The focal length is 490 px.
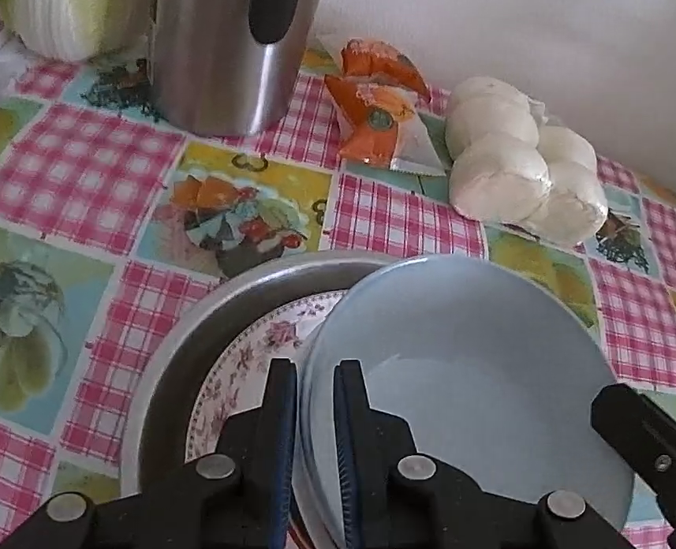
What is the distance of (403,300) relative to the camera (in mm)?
151

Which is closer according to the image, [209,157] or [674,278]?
[209,157]

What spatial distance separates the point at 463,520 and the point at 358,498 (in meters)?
0.018

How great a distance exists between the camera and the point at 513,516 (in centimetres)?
7.2

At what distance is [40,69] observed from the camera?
341mm

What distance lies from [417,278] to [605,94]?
50.5 centimetres

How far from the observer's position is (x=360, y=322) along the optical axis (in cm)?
14.5

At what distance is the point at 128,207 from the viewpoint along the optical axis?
0.974ft

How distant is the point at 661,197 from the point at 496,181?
339mm

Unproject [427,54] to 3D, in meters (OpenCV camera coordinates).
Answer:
(0.101, -0.239, 0.487)

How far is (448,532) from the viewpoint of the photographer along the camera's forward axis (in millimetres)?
65

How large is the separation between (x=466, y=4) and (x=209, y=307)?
41.1cm

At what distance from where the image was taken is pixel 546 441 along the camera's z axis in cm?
15.1

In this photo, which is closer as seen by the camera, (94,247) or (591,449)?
(591,449)

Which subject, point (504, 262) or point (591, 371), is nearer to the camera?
point (591, 371)

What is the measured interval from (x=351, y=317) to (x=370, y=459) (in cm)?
6.0

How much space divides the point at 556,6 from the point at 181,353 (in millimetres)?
486

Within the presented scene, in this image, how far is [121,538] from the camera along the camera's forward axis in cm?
6.3

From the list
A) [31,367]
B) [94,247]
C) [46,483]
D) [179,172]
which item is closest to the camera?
[46,483]

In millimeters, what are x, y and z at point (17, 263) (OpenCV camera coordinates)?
(-198, -4, 254)

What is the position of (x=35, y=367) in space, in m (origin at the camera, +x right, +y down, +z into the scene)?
(-0.166, 0.055, 0.228)

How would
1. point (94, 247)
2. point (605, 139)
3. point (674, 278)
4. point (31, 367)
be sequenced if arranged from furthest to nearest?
point (605, 139)
point (674, 278)
point (94, 247)
point (31, 367)

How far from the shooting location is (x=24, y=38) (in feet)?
1.011
